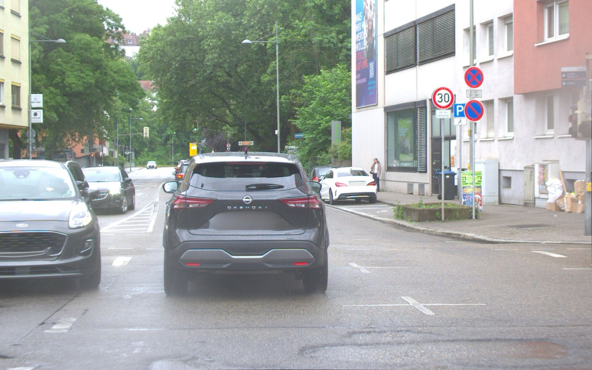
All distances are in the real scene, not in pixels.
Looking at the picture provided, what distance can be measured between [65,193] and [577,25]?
20.4m

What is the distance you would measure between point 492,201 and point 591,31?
27.4 feet

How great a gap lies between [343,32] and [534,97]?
132ft

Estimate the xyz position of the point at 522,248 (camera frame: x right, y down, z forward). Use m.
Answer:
(4.19, 1.22, 19.36)

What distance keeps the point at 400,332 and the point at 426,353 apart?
100 centimetres

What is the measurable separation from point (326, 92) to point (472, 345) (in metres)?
59.8

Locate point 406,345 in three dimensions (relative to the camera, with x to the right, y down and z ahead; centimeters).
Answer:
(92, 133, 863)

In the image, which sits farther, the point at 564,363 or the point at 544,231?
the point at 544,231

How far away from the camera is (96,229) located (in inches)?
472

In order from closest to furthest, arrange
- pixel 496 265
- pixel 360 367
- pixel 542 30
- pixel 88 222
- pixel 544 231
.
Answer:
pixel 360 367
pixel 88 222
pixel 496 265
pixel 544 231
pixel 542 30

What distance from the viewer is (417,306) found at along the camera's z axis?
35.3 feet

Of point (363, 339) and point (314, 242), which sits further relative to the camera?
point (314, 242)

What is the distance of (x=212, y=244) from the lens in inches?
423

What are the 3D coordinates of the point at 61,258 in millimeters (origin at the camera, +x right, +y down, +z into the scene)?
(-2595, 857, 11812)

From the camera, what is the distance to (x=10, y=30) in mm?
61477

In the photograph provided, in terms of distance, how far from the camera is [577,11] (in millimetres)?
30192

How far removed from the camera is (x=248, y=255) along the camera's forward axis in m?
10.7

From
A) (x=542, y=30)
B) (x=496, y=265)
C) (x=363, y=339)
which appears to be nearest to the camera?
(x=363, y=339)

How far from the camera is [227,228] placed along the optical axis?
1075 cm

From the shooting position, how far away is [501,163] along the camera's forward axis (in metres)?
36.0

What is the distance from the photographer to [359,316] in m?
10.0

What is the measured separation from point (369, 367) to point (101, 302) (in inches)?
166

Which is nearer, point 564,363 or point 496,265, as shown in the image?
point 564,363
